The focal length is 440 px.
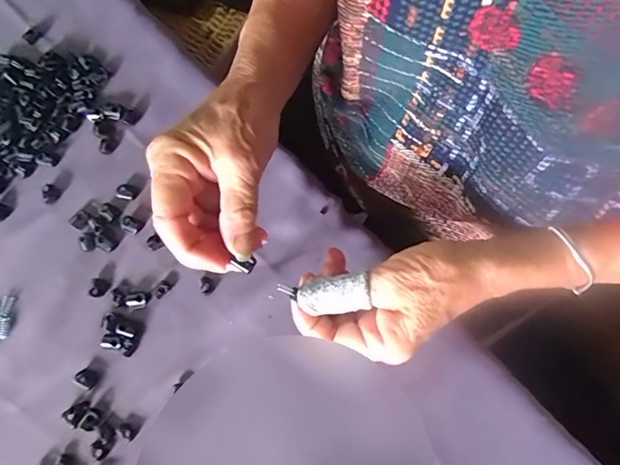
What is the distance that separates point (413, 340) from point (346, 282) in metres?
0.052

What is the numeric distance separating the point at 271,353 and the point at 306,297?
0.094m

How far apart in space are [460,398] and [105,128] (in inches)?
14.21

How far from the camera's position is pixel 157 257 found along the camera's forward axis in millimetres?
359

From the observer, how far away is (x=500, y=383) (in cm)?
32.6

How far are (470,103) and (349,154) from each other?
5.59 inches

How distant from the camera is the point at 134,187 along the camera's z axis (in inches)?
14.73

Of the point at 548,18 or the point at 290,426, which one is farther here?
the point at 290,426

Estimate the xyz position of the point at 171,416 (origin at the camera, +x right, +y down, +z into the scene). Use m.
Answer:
(-0.102, 0.137, 0.334)

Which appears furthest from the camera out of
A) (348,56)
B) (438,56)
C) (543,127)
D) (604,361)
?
(604,361)

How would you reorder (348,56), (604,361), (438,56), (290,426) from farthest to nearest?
(604,361) > (290,426) > (348,56) > (438,56)

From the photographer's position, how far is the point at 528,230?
0.271 metres

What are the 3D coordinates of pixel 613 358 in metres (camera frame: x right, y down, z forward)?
(0.452, 0.188, 0.635)

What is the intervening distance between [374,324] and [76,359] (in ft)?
0.772

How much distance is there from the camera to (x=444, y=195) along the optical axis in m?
0.321

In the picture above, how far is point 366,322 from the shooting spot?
0.267 meters

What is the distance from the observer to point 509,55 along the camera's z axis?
0.213 m

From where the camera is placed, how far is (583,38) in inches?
6.93

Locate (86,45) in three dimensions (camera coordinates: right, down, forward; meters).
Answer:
(-0.196, -0.164, 0.406)

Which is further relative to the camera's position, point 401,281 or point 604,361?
point 604,361

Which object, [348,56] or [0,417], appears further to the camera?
[0,417]

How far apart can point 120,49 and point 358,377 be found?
0.347m

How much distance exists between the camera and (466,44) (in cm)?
22.6
